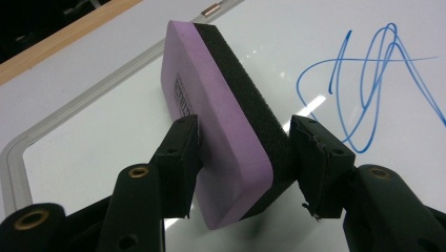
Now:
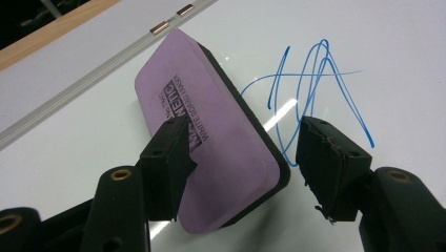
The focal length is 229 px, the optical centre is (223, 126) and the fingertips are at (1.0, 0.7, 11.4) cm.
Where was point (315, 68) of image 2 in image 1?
[381, 53]
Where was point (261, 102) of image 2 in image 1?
[320, 87]
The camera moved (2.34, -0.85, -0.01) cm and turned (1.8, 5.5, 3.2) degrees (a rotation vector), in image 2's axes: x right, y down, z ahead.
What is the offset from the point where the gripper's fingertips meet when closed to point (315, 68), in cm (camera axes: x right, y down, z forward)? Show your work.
In image 1: (381, 53)
Lens distortion: small
Corrected for the turn = (381, 53) rotated by (-1.8, -5.5, -3.2) degrees = (345, 57)
Shift in x = 345 - 315 = 30 px
Pixels from centre = 345 - 223 = 122 px
Depth = (focal length * move right - pixels from centre * move ahead) / shift = (229 * 2.34 - 122 * (-0.01)) / 30 = (535.86 - (-1.22)) / 30 = 537.08 / 30 = 17.9 cm
Right of the camera = (x - centre x) * depth / focal length = (315 - 223) * 17.9 / 229 = 7.2 cm
Down from the camera = (y - centre y) * depth / focal length = (68 - 126) * 17.9 / 229 = -4.5 cm
Offset = (right, down, depth) - fingertips = (7.2, -4.5, 17.9) - (1.0, 0.7, 11.4) = (6.2, -5.2, 6.5) cm
If I closed now, would that point be between the fingertips? no
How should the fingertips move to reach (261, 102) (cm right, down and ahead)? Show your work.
In image 1: (320, 87)
Lens distortion: small
Corrected for the turn = (320, 87) rotated by (-1.8, -5.5, -3.2) degrees = (293, 91)
Shift in x = 293 - 261 = 32 px
Pixels from centre = 293 - 223 = 70 px
Depth = (focal length * move right - pixels from centre * move ahead) / shift = (229 * 2.34 - 70 * (-0.01)) / 32 = (535.86 - (-0.7)) / 32 = 536.56 / 32 = 16.8 cm
Right of the camera = (x - centre x) * depth / focal length = (261 - 223) * 16.8 / 229 = 2.8 cm
Down from the camera = (y - centre y) * depth / focal length = (102 - 126) * 16.8 / 229 = -1.8 cm
Offset = (right, down, depth) - fingertips = (2.8, -1.8, 16.8) - (1.0, 0.7, 11.4) = (1.8, -2.5, 5.4) cm
If I closed now, would that point be between the fingertips? no
